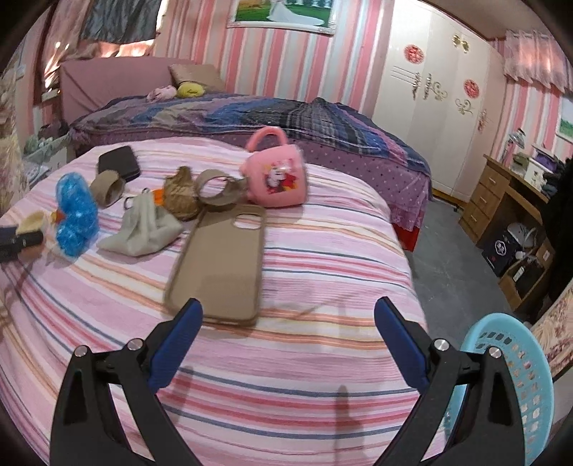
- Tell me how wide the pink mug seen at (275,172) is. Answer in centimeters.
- 7.5 centimeters.
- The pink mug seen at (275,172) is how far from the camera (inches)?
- 9.4 inches.
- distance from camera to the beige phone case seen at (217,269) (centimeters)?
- 18.1 centimeters.
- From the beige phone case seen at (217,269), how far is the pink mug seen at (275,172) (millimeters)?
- 124 millimeters.
